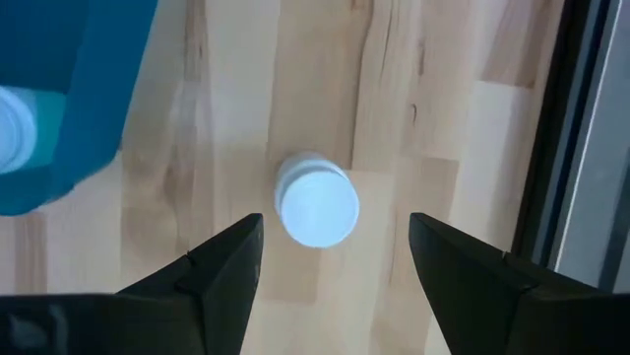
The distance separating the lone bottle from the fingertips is 3.4 centimetres.
